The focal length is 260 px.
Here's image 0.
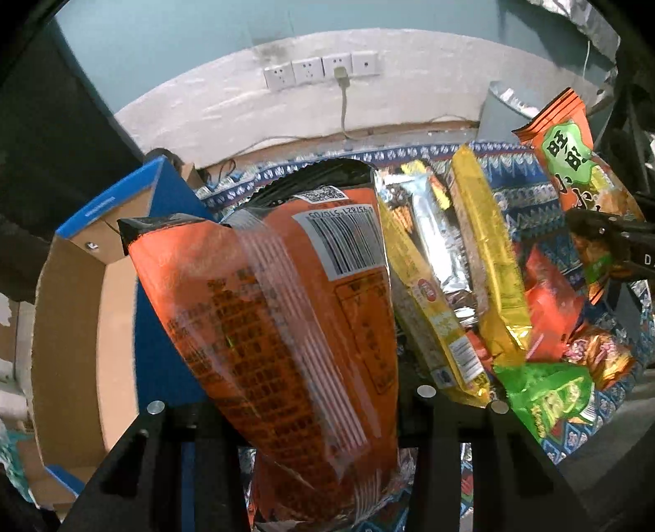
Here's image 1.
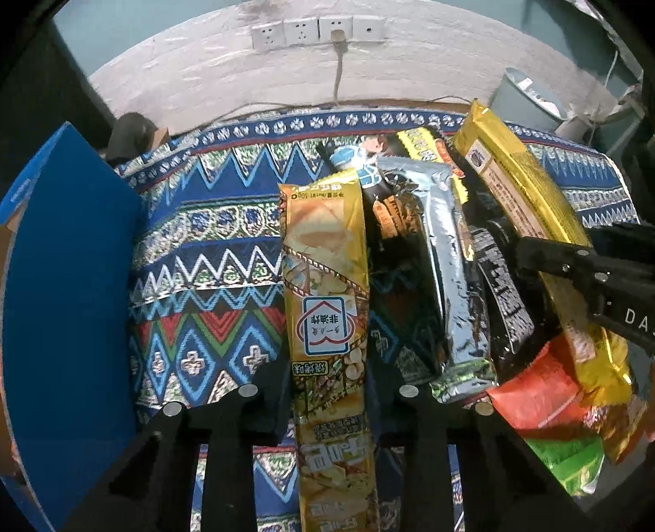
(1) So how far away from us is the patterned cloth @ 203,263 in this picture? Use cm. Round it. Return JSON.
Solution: {"result_cm": 14}
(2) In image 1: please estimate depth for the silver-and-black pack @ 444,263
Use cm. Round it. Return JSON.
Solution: {"result_cm": 12}
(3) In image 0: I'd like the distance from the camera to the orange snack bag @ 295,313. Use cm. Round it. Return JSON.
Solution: {"result_cm": 6}
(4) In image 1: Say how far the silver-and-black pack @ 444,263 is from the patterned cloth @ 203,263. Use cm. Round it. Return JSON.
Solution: {"result_cm": 14}
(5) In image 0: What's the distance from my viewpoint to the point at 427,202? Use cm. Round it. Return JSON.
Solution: {"result_cm": 21}
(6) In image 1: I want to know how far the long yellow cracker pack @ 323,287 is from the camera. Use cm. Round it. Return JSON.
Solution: {"result_cm": 10}
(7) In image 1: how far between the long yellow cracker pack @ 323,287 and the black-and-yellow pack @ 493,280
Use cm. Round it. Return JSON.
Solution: {"result_cm": 11}
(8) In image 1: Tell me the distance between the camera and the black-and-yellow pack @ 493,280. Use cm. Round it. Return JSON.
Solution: {"result_cm": 13}
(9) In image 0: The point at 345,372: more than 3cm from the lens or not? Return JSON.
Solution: {"result": true}
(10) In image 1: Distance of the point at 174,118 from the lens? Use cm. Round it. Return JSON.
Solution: {"result_cm": 61}
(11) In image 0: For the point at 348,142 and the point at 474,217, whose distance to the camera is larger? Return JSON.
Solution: {"result": "point at 348,142"}
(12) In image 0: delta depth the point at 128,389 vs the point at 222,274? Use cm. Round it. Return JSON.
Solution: {"result_cm": 15}
